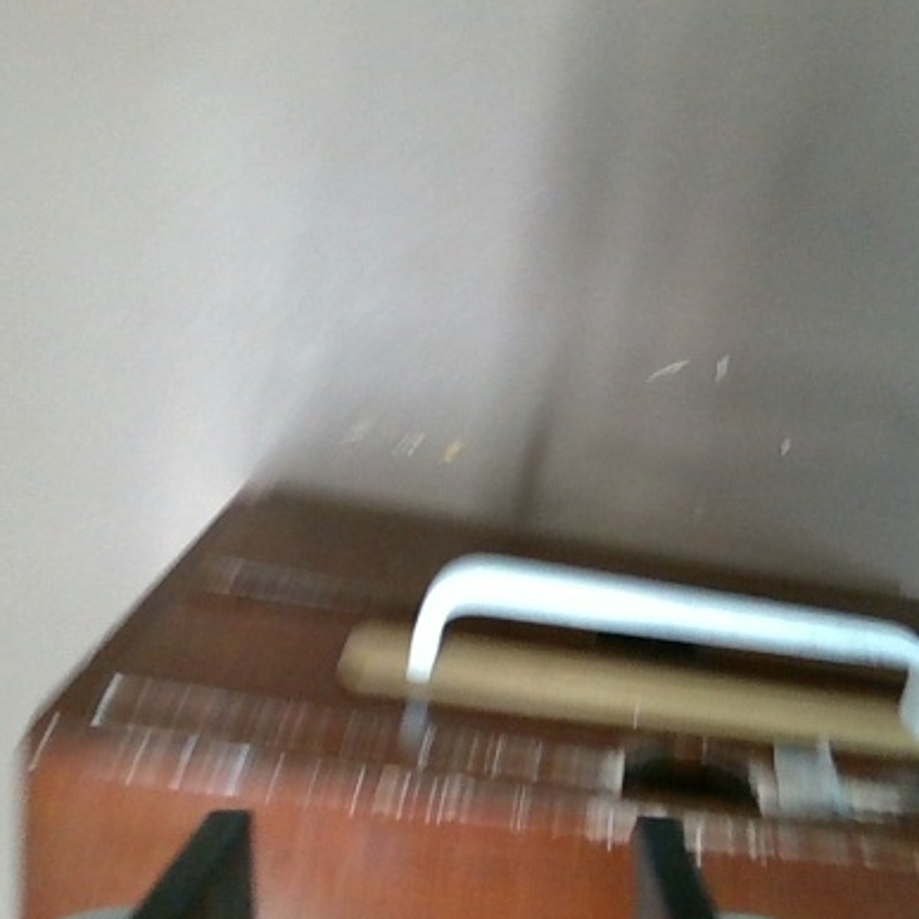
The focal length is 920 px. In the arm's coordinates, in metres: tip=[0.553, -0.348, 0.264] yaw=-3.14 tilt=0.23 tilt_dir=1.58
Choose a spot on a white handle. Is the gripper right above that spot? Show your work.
White handle: pixel (480, 582)
Spot straight below the gripper: (464, 603)
Gap right in the picture ≈ 0.005 m
Gap up in the picture ≈ 0.006 m
Picture right, in the arm's axes = (cos(yaw), sin(yaw)) = (cos(-3.14), sin(-3.14)) = (-1.000, -0.002)
Picture up, in the arm's axes = (-sin(yaw), cos(yaw)) = (0.002, -1.000)
Move = gap right × picture right + gap up × picture up = 0.005 × (-1.000, -0.002) + 0.006 × (0.002, -1.000) = (-0.005, -0.006) m
Goal = tip + move = (0.553, -0.348) + (-0.005, -0.006) = (0.548, -0.354) m
Length of the move = √((-0.005)² + (-0.006)²) = 0.008 m
Lined up (within 0.02 m)? 0.008 < 0.02, so yes
